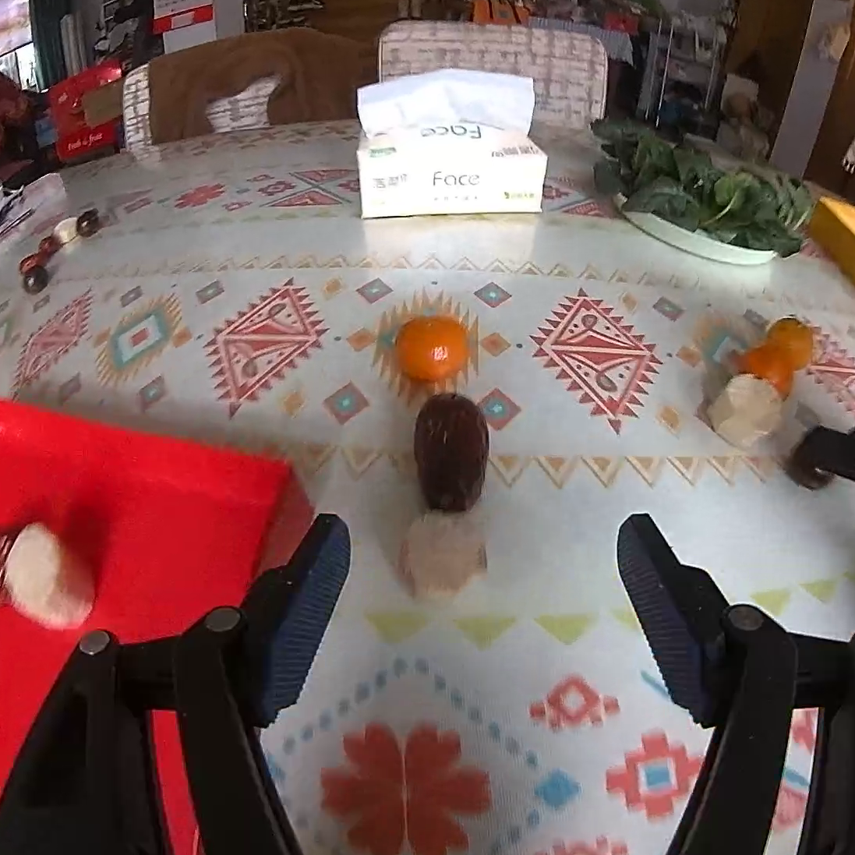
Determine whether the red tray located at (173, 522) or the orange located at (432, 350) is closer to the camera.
The red tray, I think.
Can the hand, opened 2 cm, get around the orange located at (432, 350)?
no
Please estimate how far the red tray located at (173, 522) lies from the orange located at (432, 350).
Around 13.4 cm.
